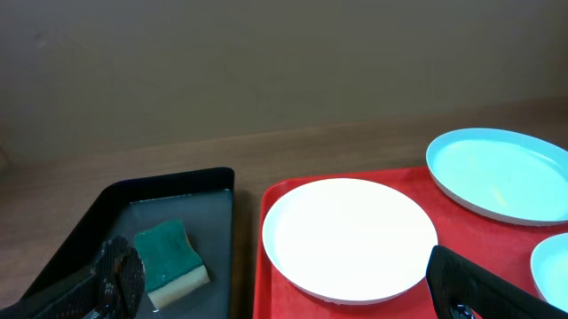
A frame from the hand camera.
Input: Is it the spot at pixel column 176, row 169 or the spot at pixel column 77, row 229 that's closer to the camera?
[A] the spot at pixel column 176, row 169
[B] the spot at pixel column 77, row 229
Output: [B] the spot at pixel column 77, row 229
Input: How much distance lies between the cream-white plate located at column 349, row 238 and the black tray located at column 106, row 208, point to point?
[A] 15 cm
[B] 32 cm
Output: [B] 32 cm
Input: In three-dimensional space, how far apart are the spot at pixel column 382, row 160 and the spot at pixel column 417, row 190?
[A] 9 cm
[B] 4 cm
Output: [A] 9 cm
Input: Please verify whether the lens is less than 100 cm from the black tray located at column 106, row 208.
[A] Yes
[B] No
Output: [A] Yes
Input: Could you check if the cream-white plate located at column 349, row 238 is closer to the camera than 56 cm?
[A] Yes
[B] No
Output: [A] Yes
